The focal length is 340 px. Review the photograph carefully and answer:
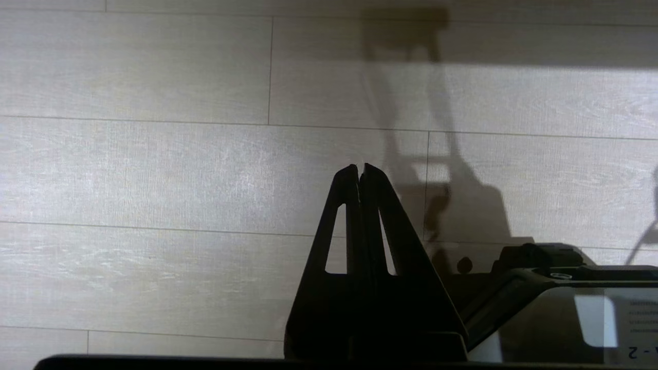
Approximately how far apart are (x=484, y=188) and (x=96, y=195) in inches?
28.23

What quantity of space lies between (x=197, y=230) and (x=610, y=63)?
0.80 metres

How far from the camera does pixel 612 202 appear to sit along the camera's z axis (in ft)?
1.95

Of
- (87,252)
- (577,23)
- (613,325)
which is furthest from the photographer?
(87,252)

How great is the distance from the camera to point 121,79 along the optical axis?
0.62 m

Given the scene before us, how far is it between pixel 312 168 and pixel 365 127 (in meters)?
0.12

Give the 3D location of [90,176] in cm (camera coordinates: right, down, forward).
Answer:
(-45.0, -2.1, 62.7)

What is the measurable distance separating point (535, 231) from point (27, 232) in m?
0.95

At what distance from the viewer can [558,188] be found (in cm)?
59.6

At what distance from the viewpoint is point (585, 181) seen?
1.948 ft

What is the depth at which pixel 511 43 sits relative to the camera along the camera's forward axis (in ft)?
1.94

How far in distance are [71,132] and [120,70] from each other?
14.9 centimetres

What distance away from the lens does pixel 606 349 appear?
35.7 cm

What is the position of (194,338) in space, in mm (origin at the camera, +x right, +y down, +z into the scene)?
(-255, 284, 626)

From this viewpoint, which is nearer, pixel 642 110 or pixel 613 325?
pixel 613 325

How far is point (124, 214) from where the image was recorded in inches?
24.61

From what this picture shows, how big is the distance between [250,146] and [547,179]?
1.763 feet

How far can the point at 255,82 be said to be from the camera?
60.9 cm

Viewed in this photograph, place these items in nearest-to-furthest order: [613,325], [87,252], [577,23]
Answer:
[613,325] < [577,23] < [87,252]

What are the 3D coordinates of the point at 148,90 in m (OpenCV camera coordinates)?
(-0.335, -0.180, 0.616)

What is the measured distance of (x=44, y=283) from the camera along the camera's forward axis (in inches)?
25.13

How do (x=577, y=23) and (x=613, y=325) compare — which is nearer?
(x=613, y=325)
